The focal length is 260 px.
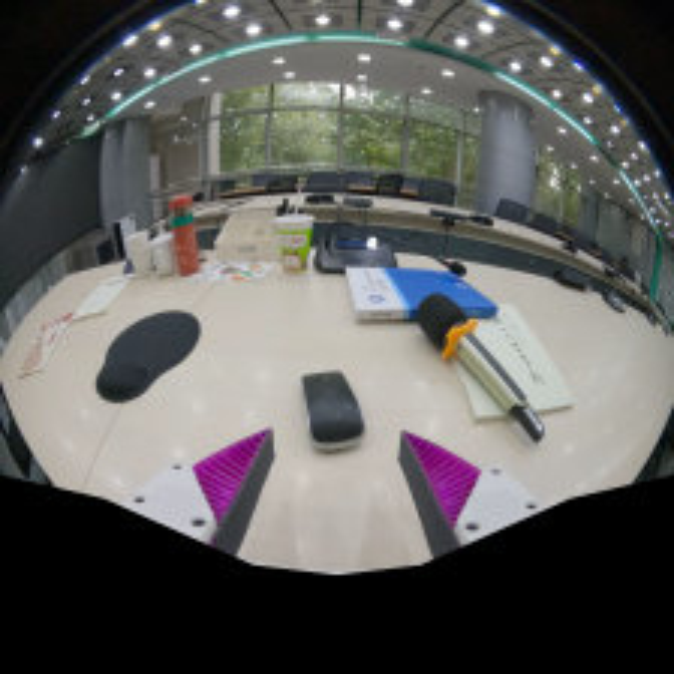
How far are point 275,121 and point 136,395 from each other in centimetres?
558.1

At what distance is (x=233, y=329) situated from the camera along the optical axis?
1.396ft

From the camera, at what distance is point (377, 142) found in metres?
4.12

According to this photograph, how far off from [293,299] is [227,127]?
5.65 m

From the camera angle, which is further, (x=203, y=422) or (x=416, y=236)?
(x=416, y=236)

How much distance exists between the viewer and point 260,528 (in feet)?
0.59

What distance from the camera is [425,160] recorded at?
4.29 metres

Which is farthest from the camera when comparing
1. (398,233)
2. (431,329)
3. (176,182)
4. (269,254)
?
(176,182)

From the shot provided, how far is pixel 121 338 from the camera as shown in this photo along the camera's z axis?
38.3 centimetres

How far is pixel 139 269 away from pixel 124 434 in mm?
593

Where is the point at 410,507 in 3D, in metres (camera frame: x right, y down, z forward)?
(0.069, 0.161, 0.202)

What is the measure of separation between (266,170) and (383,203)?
12.687 ft

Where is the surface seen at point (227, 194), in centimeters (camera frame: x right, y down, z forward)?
(-156.2, -201.2, 309.8)

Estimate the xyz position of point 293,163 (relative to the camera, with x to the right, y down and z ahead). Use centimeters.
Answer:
(-86.9, -339.3, 433.6)

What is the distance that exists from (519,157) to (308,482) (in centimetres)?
440.0

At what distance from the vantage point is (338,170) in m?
4.46

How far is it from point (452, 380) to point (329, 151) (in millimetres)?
5332

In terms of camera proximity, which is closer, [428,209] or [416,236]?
[428,209]

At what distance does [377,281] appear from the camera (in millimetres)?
536

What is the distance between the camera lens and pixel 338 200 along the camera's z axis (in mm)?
1650

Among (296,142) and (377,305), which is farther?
(296,142)

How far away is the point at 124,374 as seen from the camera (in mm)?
300

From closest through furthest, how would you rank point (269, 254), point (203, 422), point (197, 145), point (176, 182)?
point (203, 422) → point (269, 254) → point (197, 145) → point (176, 182)
